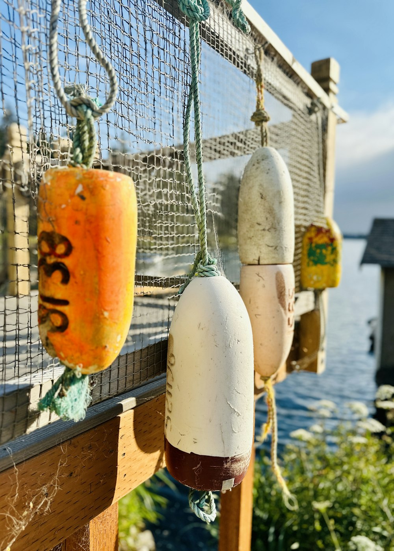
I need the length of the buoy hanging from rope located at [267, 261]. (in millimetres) Around 836 mm, longest side.
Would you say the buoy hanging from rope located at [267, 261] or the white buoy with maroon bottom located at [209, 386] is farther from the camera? It would be the buoy hanging from rope.
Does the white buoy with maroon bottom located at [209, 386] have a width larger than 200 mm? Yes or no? no
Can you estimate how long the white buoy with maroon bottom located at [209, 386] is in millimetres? Somewhere around 296 mm.
